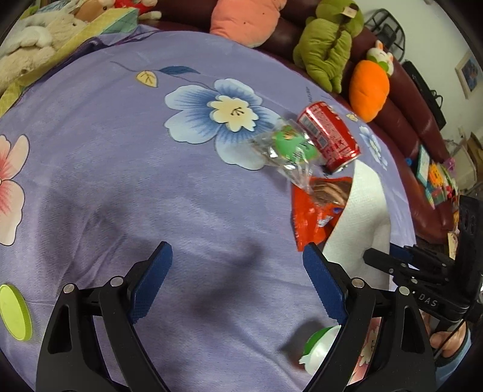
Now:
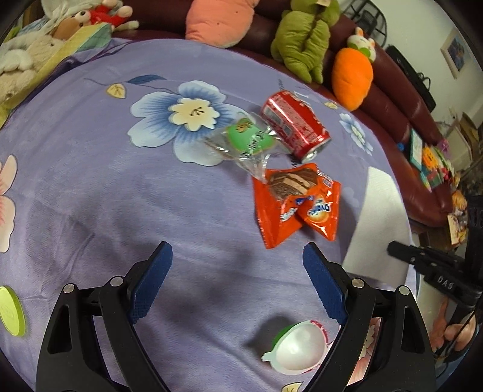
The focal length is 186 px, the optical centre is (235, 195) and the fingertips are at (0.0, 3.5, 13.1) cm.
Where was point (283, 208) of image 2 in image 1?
[321, 216]
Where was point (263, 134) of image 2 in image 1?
[308, 144]
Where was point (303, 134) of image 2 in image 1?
[338, 147]
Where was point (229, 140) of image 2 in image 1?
[276, 146]
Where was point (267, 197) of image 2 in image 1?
[305, 204]
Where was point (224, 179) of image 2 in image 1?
[267, 185]
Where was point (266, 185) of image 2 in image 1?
[308, 194]
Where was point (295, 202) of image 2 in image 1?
[332, 211]
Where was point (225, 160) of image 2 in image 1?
[266, 165]
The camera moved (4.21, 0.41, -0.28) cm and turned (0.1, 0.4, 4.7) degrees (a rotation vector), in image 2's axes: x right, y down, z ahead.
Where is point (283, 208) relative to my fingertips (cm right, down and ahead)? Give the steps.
Match in image 1: (321, 216)
Lens distortion: too large to triangulate
Estimated depth: about 16.6 cm
Right of the camera = (x - centre x) * depth / focal length = (283 - 235) * 16.6 / 186 = 4.3 cm
Down from the camera = (y - centre y) * depth / focal length = (208 - 195) * 16.6 / 186 = 1.2 cm
From the fingertips = (right, down, depth) - fingertips = (4.3, 1.2, 16.6) - (0.0, 3.5, 13.1) = (4.3, -2.3, 3.5) cm
Is that point where the fingertips would close? no
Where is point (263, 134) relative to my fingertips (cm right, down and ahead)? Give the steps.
Match in image 1: (308, 144)
Lens distortion: too large to triangulate
Estimated depth: about 18.8 cm
Right of the camera: about 2.9 cm
Down from the camera: about -6.5 cm
From the fingertips = (right, down, depth) - fingertips = (2.9, -6.5, 18.8) - (0.0, 3.5, 13.1) = (2.9, -10.0, 5.7) cm
Is that point where the fingertips would close? no
